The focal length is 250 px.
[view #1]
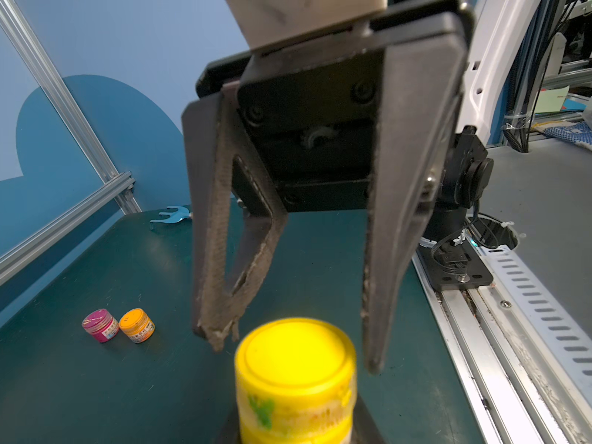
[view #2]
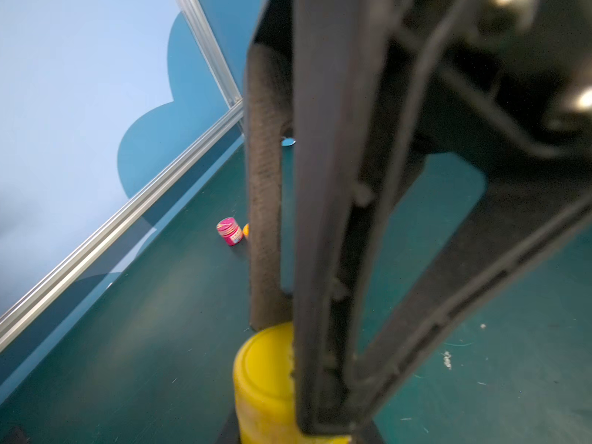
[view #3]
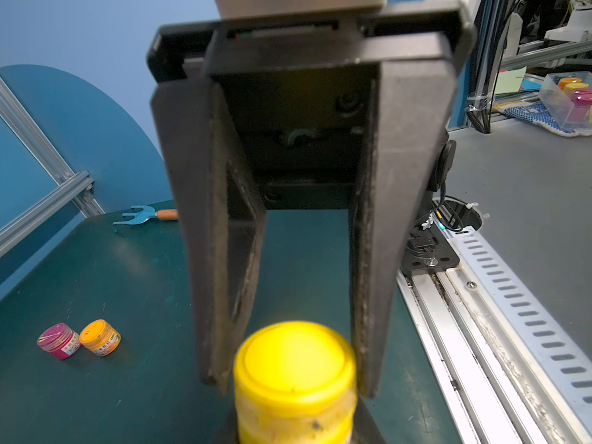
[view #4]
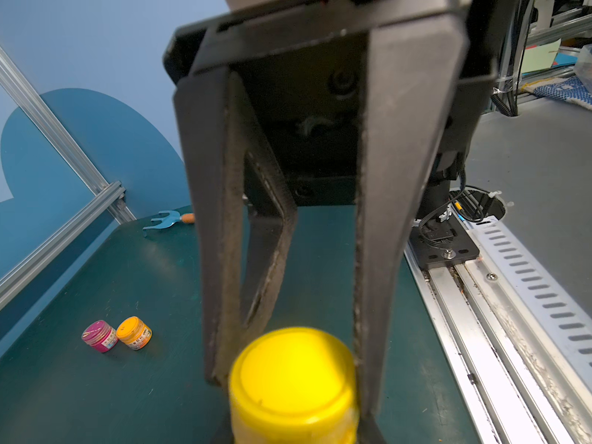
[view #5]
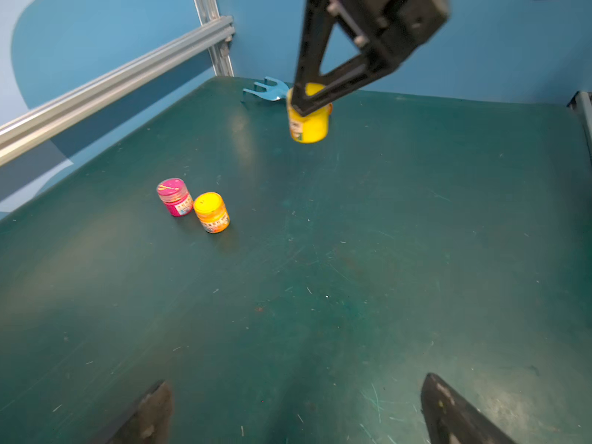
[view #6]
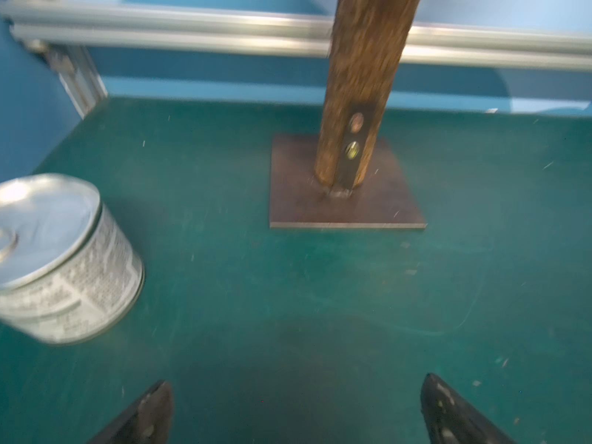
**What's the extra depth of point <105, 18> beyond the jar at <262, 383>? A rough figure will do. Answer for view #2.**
Around 42 cm deeper.

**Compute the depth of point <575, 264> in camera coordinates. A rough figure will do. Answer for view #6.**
Depth: 21 cm.

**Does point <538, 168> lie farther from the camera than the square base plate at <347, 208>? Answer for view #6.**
Yes

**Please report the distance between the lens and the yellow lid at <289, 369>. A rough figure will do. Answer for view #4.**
It's 7 cm away.

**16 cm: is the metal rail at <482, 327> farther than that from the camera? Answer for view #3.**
Yes

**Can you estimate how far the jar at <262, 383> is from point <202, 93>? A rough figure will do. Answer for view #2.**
I'd say 71 cm.

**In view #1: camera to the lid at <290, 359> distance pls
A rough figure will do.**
Its depth is about 7 cm.

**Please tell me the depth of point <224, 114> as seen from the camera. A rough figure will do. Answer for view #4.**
7 cm from the camera.

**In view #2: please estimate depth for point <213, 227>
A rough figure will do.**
The depth is 47 cm.

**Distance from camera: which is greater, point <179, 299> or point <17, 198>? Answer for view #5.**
Point <17, 198> is more distant.

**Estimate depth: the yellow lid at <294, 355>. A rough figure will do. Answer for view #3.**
That's 7 cm.

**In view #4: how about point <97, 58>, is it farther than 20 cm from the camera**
Yes

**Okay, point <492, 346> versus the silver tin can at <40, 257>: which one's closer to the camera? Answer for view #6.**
Looks like the silver tin can at <40, 257>.

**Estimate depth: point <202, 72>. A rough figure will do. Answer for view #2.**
I'd say 65 cm.

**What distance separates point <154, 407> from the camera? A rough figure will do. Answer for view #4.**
Somewhere near 27 cm.

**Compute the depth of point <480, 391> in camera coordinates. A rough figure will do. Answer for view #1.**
22 cm from the camera.

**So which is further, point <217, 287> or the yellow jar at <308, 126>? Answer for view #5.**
Point <217, 287> is the farther one.

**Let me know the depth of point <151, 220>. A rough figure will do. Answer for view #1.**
It's about 59 cm away.

